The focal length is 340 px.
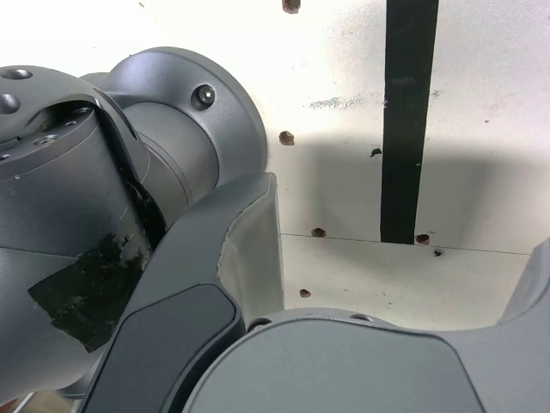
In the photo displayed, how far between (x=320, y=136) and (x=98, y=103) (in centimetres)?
11.1

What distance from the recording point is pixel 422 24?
0.140 m

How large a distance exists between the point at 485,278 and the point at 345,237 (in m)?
0.090

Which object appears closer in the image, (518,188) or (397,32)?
(397,32)

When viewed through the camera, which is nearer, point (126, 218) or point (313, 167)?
point (126, 218)

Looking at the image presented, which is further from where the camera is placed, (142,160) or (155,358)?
(142,160)

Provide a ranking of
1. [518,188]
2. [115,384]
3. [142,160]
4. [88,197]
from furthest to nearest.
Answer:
[518,188] > [142,160] > [88,197] > [115,384]

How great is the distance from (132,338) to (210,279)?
0.064 ft

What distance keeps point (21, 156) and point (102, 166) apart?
0.024m

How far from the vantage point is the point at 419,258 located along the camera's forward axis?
0.215m

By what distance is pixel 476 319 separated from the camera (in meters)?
0.233

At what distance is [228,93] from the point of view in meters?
0.172

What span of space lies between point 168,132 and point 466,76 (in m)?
0.138

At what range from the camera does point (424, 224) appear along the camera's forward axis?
198 millimetres

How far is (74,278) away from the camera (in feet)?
0.363

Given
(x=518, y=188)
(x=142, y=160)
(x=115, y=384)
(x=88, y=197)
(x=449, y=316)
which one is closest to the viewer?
(x=115, y=384)

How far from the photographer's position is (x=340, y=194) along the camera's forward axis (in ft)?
0.663

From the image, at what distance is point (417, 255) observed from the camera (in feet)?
0.703

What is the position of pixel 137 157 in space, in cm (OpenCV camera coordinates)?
(-5.4, -2.0, 13.4)

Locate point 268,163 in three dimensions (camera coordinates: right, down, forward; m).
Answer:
(-0.002, -0.026, 0.204)

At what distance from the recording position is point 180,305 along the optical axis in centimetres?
7.1

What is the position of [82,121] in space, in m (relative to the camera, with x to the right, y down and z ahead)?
(-0.060, -0.027, 0.105)

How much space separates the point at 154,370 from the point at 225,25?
0.156m
